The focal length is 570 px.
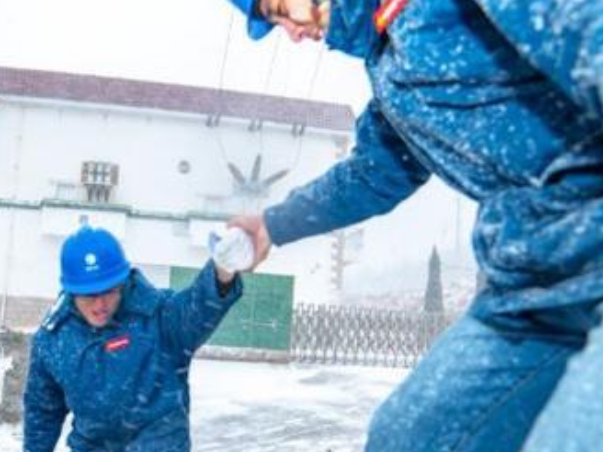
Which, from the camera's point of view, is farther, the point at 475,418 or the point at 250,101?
the point at 250,101

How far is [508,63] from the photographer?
1.14m

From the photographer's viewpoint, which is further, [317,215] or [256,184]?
[256,184]

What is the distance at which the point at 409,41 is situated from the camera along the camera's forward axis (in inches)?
48.3

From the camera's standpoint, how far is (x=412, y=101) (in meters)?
1.29

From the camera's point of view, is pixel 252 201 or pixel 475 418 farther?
pixel 252 201

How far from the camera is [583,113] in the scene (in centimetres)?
111

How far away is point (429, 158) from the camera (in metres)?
1.42

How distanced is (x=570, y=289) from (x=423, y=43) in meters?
0.53

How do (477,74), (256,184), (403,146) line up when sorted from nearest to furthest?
1. (477,74)
2. (403,146)
3. (256,184)

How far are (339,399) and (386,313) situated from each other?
9.16m

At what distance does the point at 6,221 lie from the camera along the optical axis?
22414 millimetres

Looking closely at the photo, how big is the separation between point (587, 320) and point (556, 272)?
10 cm

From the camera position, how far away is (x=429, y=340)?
21630mm

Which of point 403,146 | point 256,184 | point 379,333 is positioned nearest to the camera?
point 403,146

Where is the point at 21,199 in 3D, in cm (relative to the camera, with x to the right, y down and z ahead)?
(-1264, -122, 2427)

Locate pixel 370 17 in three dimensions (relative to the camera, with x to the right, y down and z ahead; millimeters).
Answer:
(133, -447, 1389)

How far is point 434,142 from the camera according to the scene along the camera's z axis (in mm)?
1311

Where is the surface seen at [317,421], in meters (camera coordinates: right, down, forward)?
(0.25, 3.72, 10.61)

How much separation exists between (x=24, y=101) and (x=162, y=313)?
26460 millimetres

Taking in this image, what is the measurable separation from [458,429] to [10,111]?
2835 cm

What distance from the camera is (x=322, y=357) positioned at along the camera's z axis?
20.0 m

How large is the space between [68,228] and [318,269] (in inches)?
418
